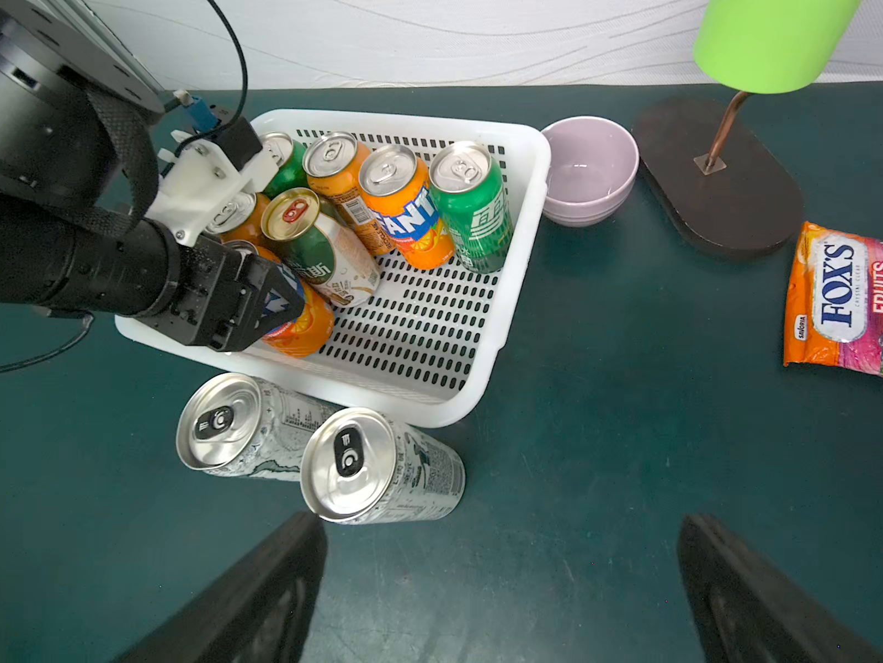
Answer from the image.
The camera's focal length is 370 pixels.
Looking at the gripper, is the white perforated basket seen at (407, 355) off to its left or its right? left
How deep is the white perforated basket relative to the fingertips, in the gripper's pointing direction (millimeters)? approx. 271 mm
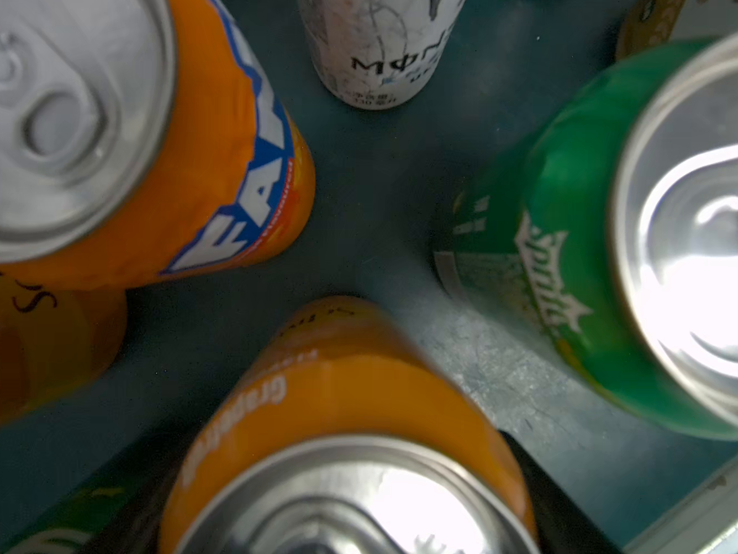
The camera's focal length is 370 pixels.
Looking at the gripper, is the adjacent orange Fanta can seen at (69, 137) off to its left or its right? left
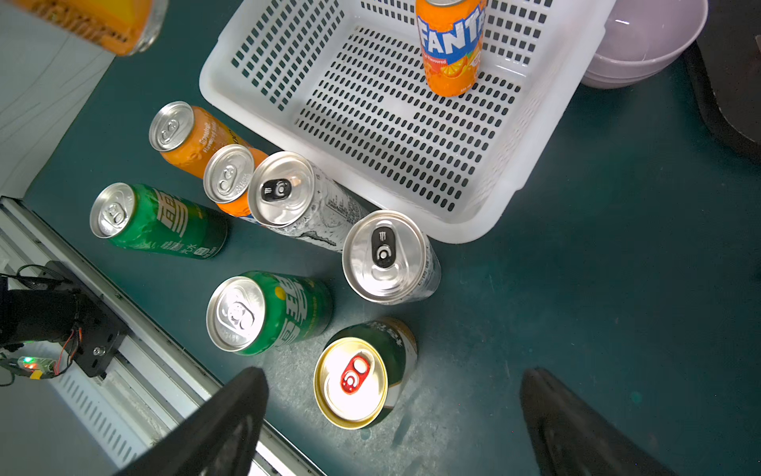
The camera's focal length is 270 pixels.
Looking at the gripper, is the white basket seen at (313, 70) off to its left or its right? left
